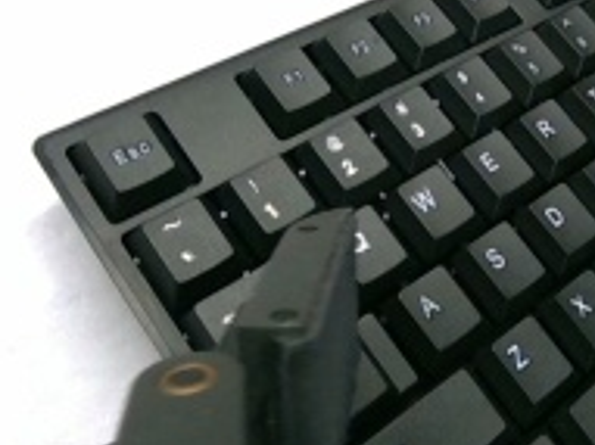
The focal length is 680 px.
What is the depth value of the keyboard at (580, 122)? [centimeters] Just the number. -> 16.0
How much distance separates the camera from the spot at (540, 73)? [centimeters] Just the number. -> 16.0
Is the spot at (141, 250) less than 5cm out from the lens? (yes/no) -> no
